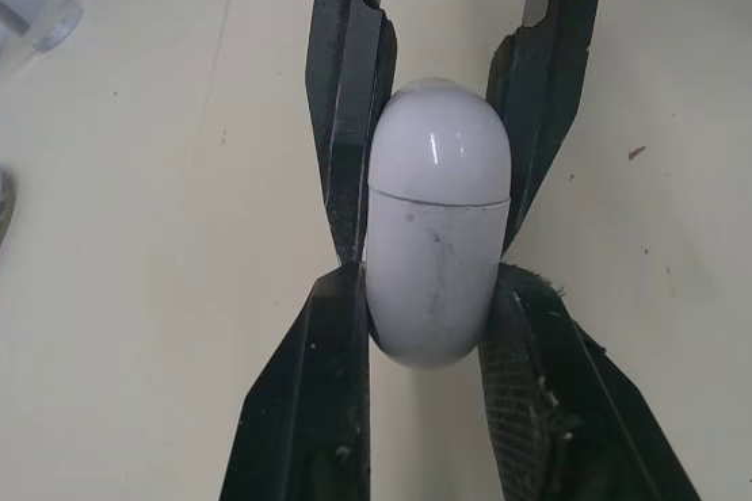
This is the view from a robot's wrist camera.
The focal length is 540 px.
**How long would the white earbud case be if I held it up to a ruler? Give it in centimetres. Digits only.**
4.5

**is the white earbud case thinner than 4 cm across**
Yes.

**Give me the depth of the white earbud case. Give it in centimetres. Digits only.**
7.5

